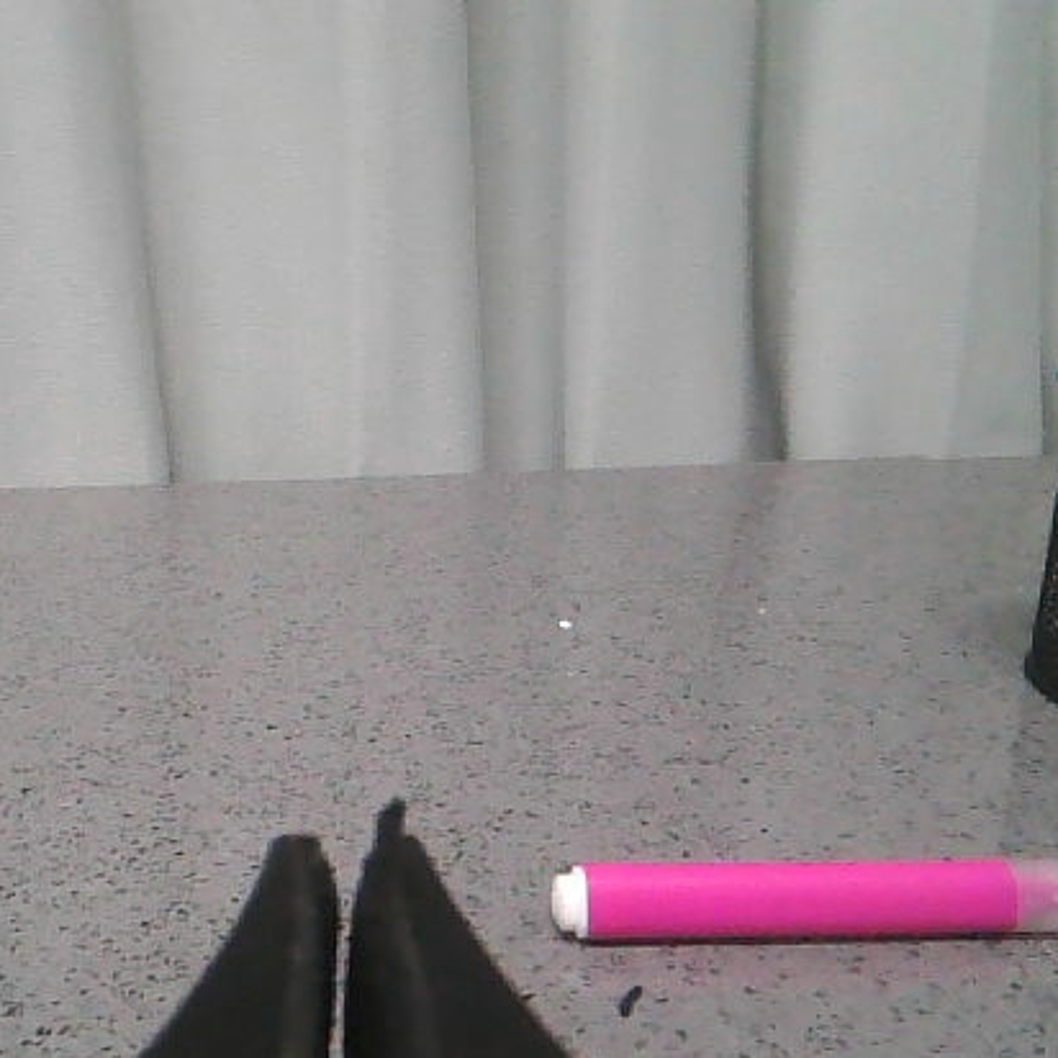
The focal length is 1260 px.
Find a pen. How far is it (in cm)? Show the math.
Location: (684, 900)
Opposite edges: (858, 860), (859, 934)
Apparent span = sqrt((859 - 858)^2 + (934 - 860)^2) = 74 px
True span: about 1.6 cm
Distance from the camera = focal length * true span / apparent span = 1260 * 1.6 / 74 = 27.2 cm
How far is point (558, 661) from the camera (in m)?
0.416
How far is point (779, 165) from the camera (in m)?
0.612
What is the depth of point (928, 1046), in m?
0.245
